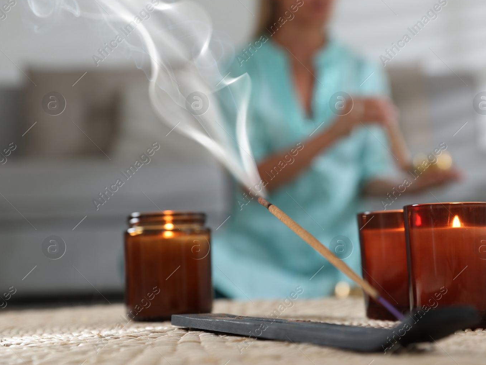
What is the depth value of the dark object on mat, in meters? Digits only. 0.556
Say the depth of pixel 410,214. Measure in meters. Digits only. 0.641
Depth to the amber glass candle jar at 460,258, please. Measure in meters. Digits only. 0.627
